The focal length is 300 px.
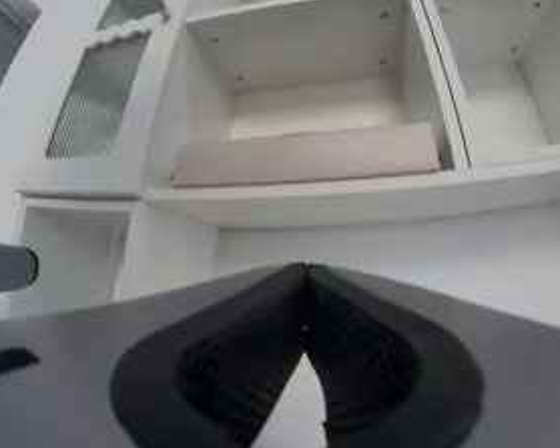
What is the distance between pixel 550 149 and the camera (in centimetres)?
26.3

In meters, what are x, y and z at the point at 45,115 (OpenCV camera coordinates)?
(-0.471, -0.178, 0.503)

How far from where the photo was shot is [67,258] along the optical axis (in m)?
0.583

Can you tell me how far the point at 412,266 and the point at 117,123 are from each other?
55.0 cm

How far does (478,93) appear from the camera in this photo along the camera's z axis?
0.519 m

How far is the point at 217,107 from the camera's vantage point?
1.969 feet

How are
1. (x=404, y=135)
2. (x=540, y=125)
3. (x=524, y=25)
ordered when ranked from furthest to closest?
(x=540, y=125) > (x=524, y=25) > (x=404, y=135)

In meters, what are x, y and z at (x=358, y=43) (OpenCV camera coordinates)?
(0.146, -0.334, 0.486)

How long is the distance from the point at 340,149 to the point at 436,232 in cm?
31.0

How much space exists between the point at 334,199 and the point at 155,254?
0.264 meters

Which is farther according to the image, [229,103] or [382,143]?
[229,103]

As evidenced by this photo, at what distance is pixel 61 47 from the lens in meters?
0.940

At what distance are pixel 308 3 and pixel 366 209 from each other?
0.347m

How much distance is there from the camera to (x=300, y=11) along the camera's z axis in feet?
1.377

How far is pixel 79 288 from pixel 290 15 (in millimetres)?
686

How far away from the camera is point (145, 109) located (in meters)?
0.417

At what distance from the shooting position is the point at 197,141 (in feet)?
1.748

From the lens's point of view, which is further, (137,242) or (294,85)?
(294,85)

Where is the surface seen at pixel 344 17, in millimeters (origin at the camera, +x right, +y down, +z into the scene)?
(107, -347, 425)

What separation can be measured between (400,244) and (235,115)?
1.490 feet

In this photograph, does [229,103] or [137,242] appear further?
[229,103]

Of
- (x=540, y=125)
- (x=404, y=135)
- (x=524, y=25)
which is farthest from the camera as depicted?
(x=540, y=125)

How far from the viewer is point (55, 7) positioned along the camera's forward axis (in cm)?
108.3
